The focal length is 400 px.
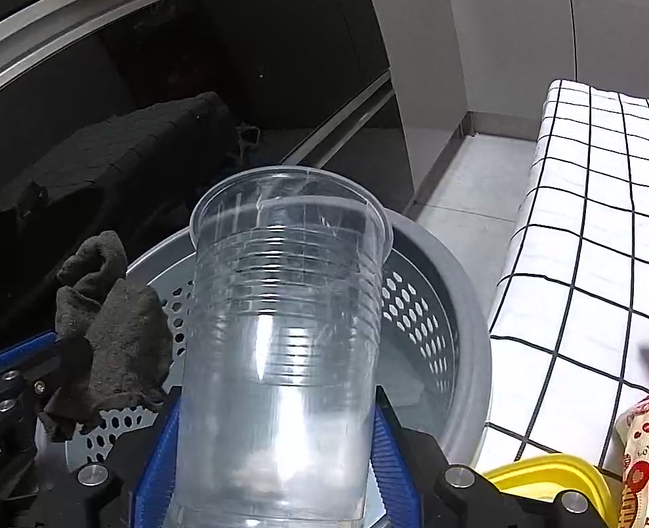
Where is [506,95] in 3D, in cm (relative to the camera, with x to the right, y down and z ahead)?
(54.7, -50.5, 104.1)

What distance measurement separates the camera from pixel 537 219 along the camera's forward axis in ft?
0.79

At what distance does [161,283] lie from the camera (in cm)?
29.1

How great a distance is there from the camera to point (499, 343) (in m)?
0.18

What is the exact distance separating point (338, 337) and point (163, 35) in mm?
356

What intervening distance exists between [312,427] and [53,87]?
1.045 feet

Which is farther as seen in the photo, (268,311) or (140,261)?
(140,261)

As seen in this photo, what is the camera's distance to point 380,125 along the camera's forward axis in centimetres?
69.3

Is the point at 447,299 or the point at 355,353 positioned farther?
the point at 447,299

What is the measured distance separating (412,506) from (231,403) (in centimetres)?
4.8

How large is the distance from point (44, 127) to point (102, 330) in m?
0.20

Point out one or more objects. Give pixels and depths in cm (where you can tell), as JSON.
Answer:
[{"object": "yellow plastic lid", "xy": [550, 475], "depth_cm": 12.3}, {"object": "clear plastic cup", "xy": [281, 351]}, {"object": "checked table", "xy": [635, 185]}, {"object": "cloth", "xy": [118, 331], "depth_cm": 16.4}]

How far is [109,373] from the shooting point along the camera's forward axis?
160mm

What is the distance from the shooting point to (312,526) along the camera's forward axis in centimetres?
8.0

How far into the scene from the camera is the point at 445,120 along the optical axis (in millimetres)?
987

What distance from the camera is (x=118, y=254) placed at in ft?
0.59

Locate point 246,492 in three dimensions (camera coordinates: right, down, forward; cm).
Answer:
(-1.7, 5.2, 8.1)

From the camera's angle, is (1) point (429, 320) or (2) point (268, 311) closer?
(2) point (268, 311)
